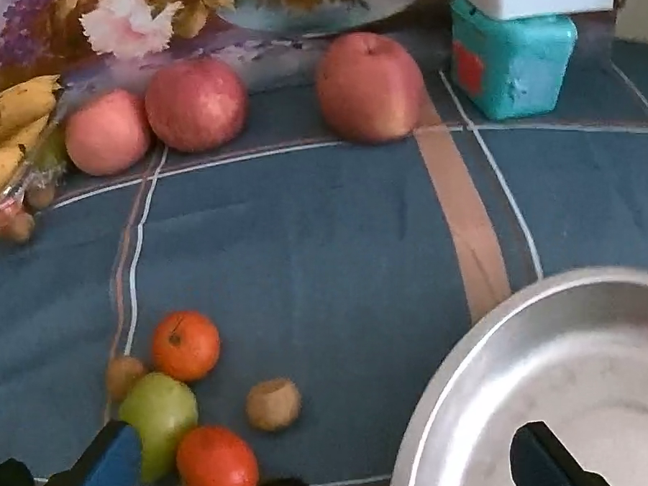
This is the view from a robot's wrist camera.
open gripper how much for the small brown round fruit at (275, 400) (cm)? 2.5
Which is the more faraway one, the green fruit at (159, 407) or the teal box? teal box
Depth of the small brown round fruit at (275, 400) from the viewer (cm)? 19.3
